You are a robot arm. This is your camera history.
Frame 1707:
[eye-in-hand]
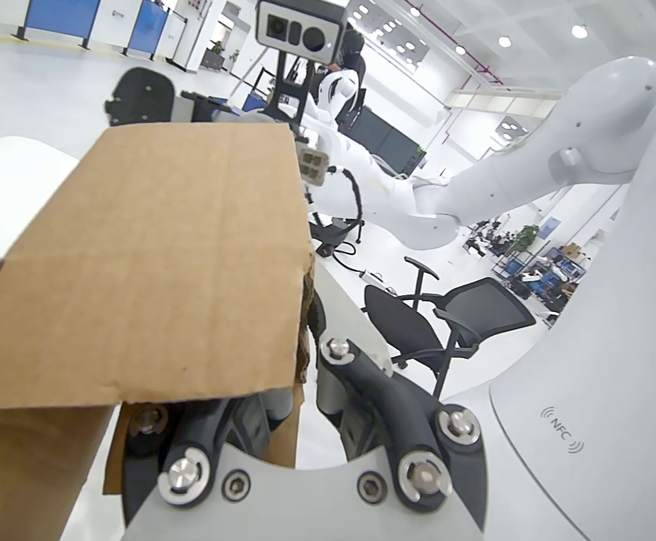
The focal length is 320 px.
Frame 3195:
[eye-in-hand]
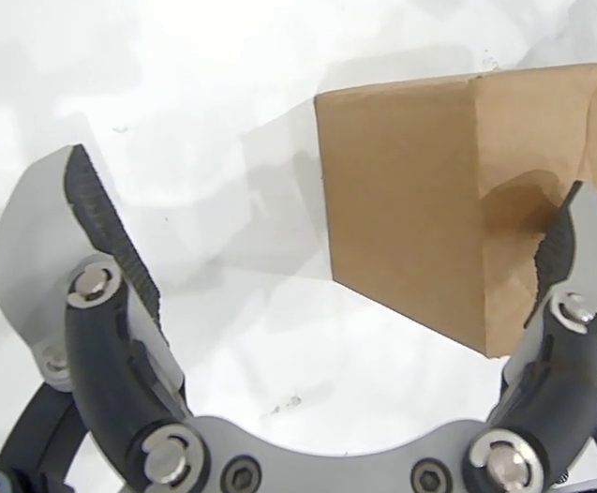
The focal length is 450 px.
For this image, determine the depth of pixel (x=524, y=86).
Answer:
106 millimetres.
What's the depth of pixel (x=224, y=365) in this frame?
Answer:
182 millimetres.
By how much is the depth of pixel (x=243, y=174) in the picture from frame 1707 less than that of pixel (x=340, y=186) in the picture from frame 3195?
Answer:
68 millimetres.
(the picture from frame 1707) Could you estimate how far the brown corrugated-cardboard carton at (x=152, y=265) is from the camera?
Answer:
79 millimetres.
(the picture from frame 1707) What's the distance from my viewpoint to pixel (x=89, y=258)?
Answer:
77 millimetres.
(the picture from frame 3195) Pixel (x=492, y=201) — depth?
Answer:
113 millimetres.
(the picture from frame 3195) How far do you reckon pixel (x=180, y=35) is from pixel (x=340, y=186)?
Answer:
80 millimetres.
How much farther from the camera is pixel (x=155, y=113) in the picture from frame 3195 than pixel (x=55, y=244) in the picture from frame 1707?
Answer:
70 millimetres.
